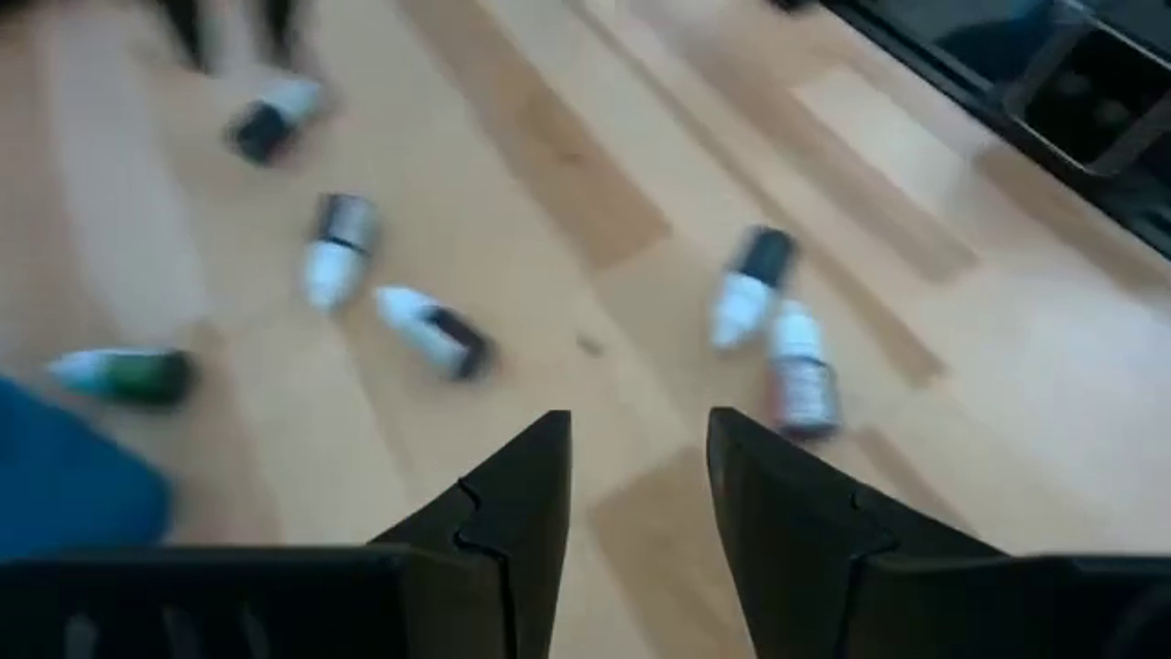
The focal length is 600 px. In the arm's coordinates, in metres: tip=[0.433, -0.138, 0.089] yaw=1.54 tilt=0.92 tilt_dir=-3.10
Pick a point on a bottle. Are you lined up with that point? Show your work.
Bottle: pixel (441, 335)
Spot straight below the gripper: (649, 547)
Error right in the picture: about -0.067 m
Error up in the picture: about 0.066 m
Picture right, in the arm's axes = (cos(yaw), sin(yaw)) = (cos(1.54), sin(1.54)) = (0.031, 1.000)
Picture up, in the arm's axes = (-sin(yaw), cos(yaw)) = (-1.000, 0.031)
Move = error right * picture right + error up * picture up = -0.067 * (0.031, 1.000) + 0.066 * (-1.000, 0.031) = (-0.068, -0.065) m
Goal = tip + move = (0.433, -0.138) + (-0.068, -0.065) = (0.365, -0.203) m
Length of the move = sqrt((-0.068)^2 + (-0.065)^2) = 0.094 m
Lined up (within 0.02 m)? 0.094 >= 0.02, so no
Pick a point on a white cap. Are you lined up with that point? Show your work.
White cap: pixel (794, 328)
Spot straight below the gripper: (649, 547)
Error right in the picture: about 0.051 m
Error up in the picture: about 0.066 m
Picture right, in the arm's axes = (cos(yaw), sin(yaw)) = (cos(1.54), sin(1.54)) = (0.031, 1.000)
Picture up, in the arm's axes = (-sin(yaw), cos(yaw)) = (-1.000, 0.031)
Move = error right * picture right + error up * picture up = 0.051 * (0.031, 1.000) + 0.066 * (-1.000, 0.031) = (-0.064, 0.053) m
Goal = tip + move = (0.433, -0.138) + (-0.064, 0.053) = (0.369, -0.085) m
Length of the move = sqrt((-0.064)^2 + 0.053^2) = 0.083 m
Lined up (within 0.02 m)? 0.083 >= 0.02, so no
